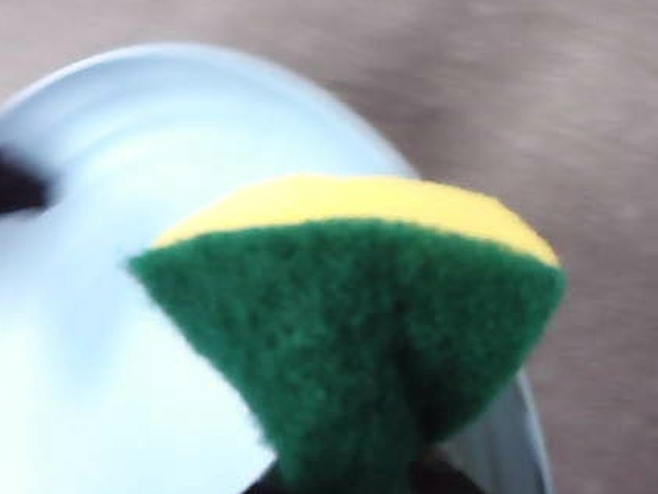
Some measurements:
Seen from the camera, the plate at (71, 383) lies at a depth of 8.7 inches.
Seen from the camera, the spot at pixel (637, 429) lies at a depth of 11.5 inches.
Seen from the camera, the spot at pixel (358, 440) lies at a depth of 3.5 inches.
